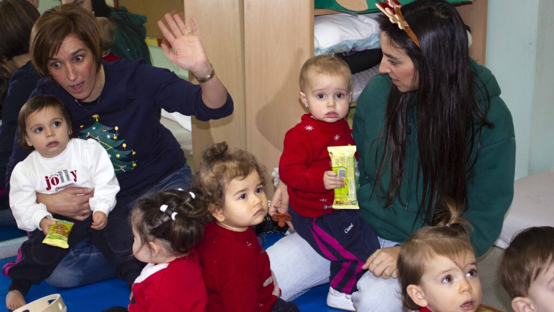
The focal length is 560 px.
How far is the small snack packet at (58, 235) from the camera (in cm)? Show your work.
Edges: (60, 219), (54, 246)
Physical span ≈ 10.5 cm
Apparent span = sqrt((60 - 54)^2 + (246 - 219)^2) = 28 px
Depth = focal length * physical span / apparent span = 560 * 10.5 / 28 = 210.0 cm
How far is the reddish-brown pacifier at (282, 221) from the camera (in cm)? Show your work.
Edges: (272, 219), (291, 219)
Physical span ≈ 7.3 cm
Apparent span = 291 - 272 = 19 px
Depth = focal length * physical span / apparent span = 560 * 7.3 / 19 = 215.2 cm
